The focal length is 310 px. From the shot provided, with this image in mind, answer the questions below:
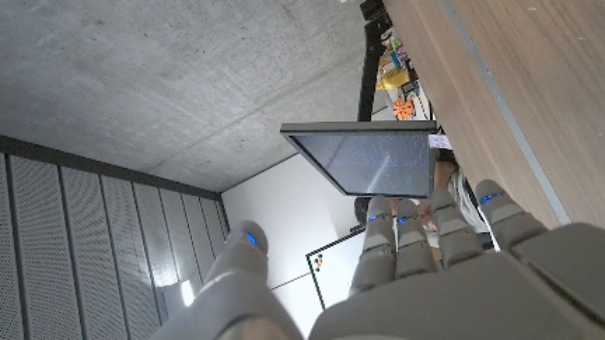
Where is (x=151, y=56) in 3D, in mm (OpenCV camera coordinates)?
(-598, -415, 1376)

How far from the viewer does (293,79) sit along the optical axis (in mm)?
1776

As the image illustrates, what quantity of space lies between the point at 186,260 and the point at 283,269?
0.722 m

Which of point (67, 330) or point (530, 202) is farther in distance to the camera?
point (67, 330)

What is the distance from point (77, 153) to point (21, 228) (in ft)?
1.549

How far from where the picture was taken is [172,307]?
5.911ft

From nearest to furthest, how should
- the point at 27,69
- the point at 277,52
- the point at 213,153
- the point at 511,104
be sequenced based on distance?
the point at 511,104
the point at 27,69
the point at 277,52
the point at 213,153

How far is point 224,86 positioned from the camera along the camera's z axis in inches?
65.24

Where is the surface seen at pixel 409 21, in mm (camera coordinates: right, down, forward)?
(170, -212, 488)

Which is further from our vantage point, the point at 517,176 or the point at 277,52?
the point at 277,52

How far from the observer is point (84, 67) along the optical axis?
133.5cm

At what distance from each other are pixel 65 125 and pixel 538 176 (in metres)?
1.836

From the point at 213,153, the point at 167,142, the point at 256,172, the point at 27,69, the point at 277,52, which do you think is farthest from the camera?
the point at 256,172

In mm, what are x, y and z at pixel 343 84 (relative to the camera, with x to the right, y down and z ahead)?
(271, -488, 1977)

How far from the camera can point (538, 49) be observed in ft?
0.632

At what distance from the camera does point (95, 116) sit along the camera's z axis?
62.04 inches

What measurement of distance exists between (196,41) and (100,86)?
1.458 feet

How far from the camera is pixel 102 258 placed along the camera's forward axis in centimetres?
163.2

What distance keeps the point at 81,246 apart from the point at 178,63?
0.917 m

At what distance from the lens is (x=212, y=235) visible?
2.464m

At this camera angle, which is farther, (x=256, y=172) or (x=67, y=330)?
(x=256, y=172)

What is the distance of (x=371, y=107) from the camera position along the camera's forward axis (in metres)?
0.990

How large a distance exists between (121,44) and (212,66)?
350 mm
